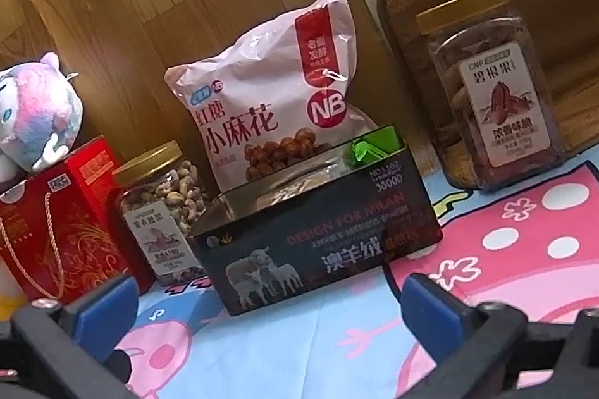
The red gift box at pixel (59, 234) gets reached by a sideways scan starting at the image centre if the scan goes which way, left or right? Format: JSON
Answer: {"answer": "left"}
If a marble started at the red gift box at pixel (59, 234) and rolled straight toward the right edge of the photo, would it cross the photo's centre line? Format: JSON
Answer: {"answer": "yes"}
